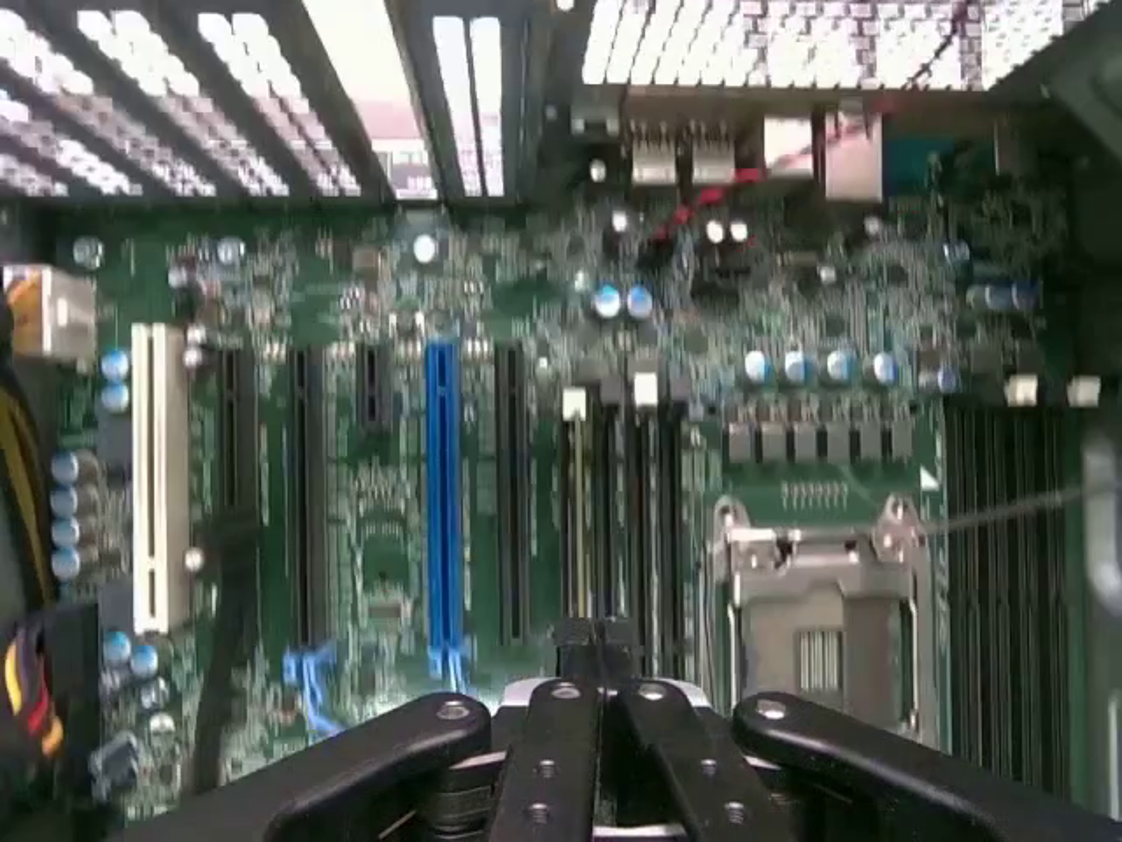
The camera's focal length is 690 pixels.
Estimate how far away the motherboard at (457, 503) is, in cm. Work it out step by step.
Actual span ≈ 27.1 cm
Edge pixels: (57, 516), (945, 489)
Span in the image = √((945 - 57)² + (516 - 489)²) = 888 px
Distance from the camera = focal length · actual span / span in the image = 690 · 27.1 / 888 = 21.1 cm
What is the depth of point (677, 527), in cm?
21.4
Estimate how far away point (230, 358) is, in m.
0.201
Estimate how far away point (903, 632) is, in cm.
21.8
